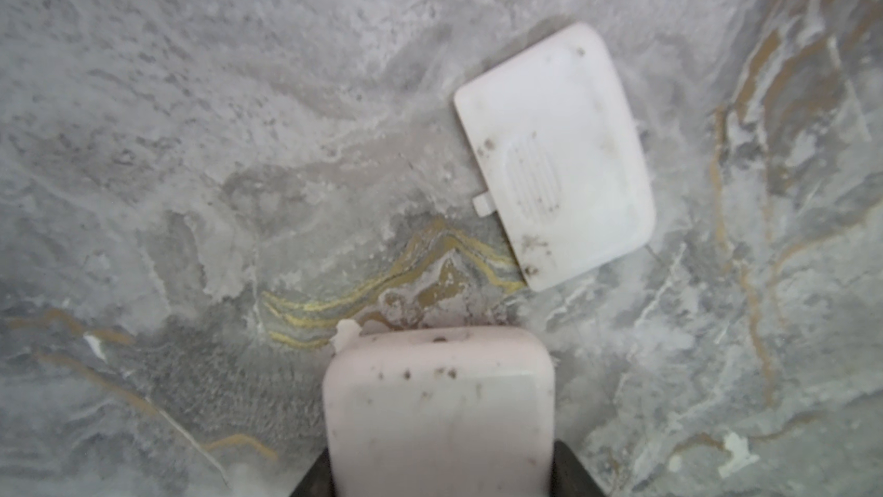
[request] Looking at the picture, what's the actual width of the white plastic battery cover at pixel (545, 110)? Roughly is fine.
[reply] 35 mm
